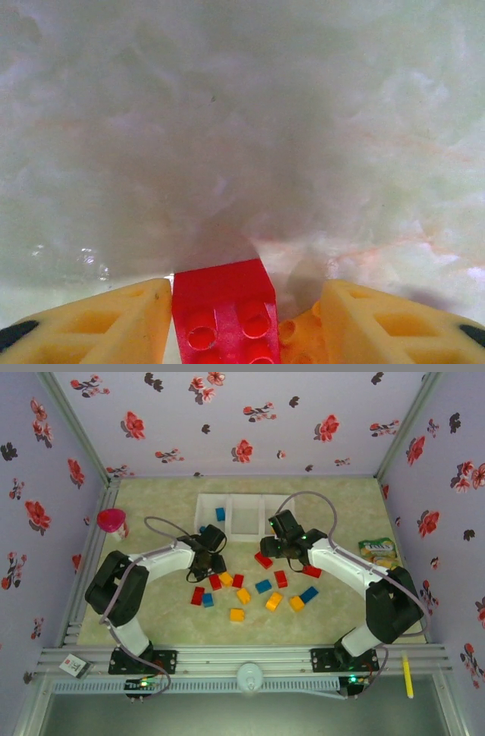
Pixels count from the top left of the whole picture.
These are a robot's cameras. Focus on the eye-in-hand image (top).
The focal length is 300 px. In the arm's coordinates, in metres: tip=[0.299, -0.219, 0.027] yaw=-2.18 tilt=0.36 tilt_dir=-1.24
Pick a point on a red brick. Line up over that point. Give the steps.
Red brick: pixel (223, 303)
Spot straight below the gripper: (246, 274)
Gap right in the picture ≈ -0.008 m
Gap up in the picture ≈ -0.004 m
Picture right, in the arm's axes = (cos(yaw), sin(yaw)) = (cos(-2.18), sin(-2.18)) = (-0.572, -0.820)
Picture up, in the arm's axes = (-sin(yaw), cos(yaw)) = (0.820, -0.572)
Move = gap right * picture right + gap up * picture up = -0.008 * (-0.572, -0.820) + (-0.004) * (0.820, -0.572) = (0.001, 0.009) m
New position = tip + move = (0.299, -0.219) + (0.001, 0.009) = (0.300, -0.210) m
Distance to move = sqrt(0.001^2 + 0.009^2) = 0.009 m
Lined up already (within 0.02 m)? 0.009 < 0.02, so yes
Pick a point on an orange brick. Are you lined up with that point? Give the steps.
Orange brick: pixel (295, 337)
Spot straight below the gripper: (246, 274)
Gap right in the picture ≈ 0.020 m
Gap up in the picture ≈ -0.029 m
Picture right, in the arm's axes = (cos(yaw), sin(yaw)) = (cos(-2.18), sin(-2.18)) = (-0.572, -0.820)
Picture up, in the arm's axes = (-sin(yaw), cos(yaw)) = (0.820, -0.572)
Move = gap right * picture right + gap up * picture up = 0.020 * (-0.572, -0.820) + (-0.029) * (0.820, -0.572) = (-0.035, 0.000) m
New position = tip + move = (0.299, -0.219) + (-0.035, 0.000) = (0.264, -0.219) m
Distance to move = sqrt((-0.035)^2 + 0.000^2) = 0.035 m
Lined up (within 0.02 m)? 0.035 >= 0.02, so no
